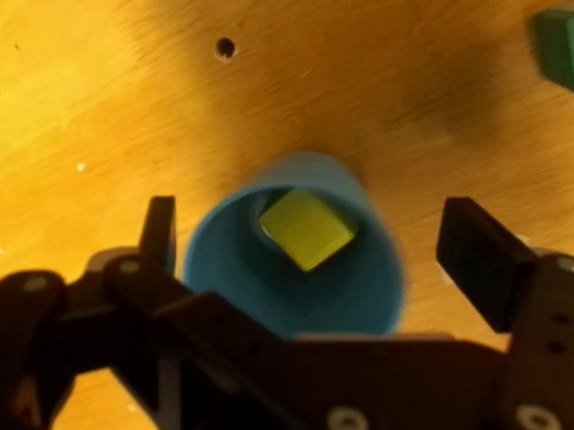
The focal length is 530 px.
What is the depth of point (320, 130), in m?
0.250
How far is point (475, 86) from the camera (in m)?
0.224
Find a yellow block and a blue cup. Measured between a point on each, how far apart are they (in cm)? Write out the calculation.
Yellow block: pixel (307, 228), depth ≈ 24.6 cm
Blue cup: pixel (217, 255), depth ≈ 24.9 cm
Gap in the image plane ≈ 4.4 cm
Depth gap = 24.9 - 24.6 = 0.3 cm
Total distance = √(gap in the image plane² + depth gap²) = √(4.4² + 0.3²) = 4.4 cm
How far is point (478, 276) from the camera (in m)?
0.141
